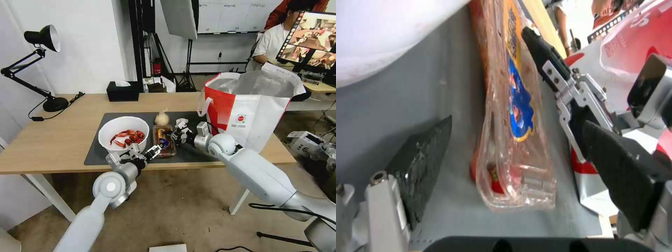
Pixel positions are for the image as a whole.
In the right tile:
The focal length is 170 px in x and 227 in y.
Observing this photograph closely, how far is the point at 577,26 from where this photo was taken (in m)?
1.94

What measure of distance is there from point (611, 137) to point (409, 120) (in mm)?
123

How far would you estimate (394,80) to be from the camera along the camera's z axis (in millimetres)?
107

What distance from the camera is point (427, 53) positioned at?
0.13 m

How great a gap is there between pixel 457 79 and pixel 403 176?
0.10 meters

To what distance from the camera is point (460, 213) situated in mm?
120

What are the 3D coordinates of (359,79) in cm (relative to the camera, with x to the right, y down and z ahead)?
(-7.5, -1.9, 8.8)

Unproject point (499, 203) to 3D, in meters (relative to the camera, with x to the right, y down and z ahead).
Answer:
(-0.003, 0.038, 0.114)

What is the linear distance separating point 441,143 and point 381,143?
3.2 cm

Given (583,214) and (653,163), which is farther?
(583,214)

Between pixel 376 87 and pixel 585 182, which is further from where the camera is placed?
pixel 585 182

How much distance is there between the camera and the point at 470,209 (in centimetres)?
12.8

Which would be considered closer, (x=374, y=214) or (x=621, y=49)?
(x=374, y=214)

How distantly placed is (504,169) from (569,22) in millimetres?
2132

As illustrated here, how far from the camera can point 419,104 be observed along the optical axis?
4.60 inches

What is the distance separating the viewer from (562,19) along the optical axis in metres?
1.84

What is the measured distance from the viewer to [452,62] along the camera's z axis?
15.5 centimetres
